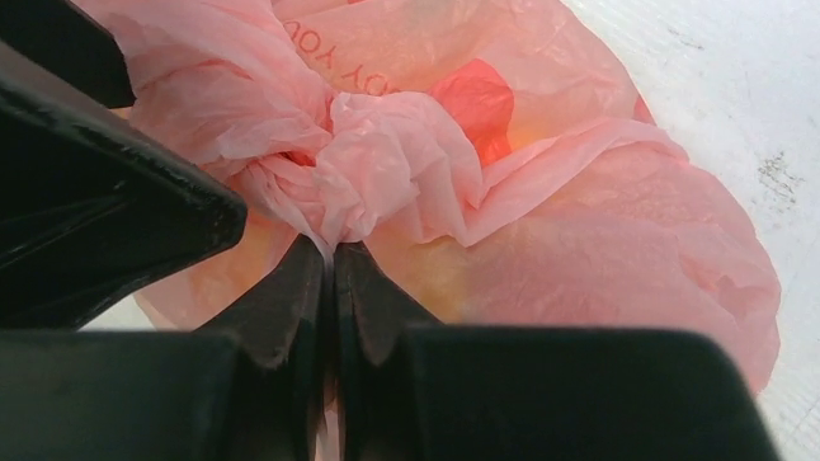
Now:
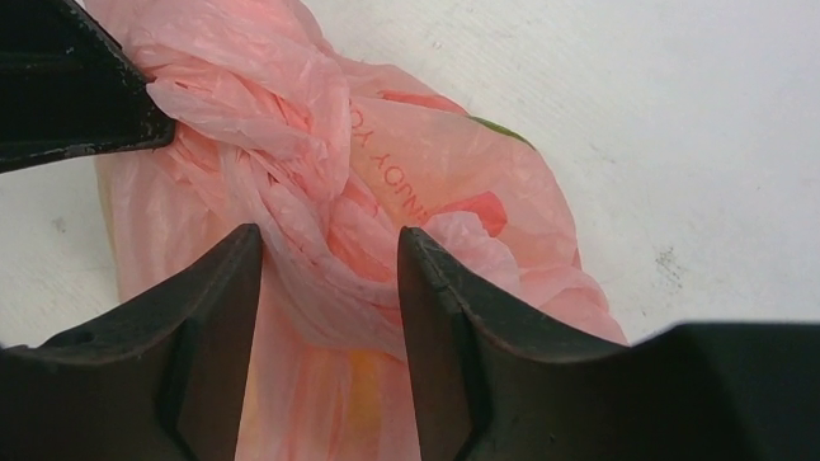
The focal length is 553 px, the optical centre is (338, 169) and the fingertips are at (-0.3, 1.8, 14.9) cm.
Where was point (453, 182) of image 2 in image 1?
[446, 66]
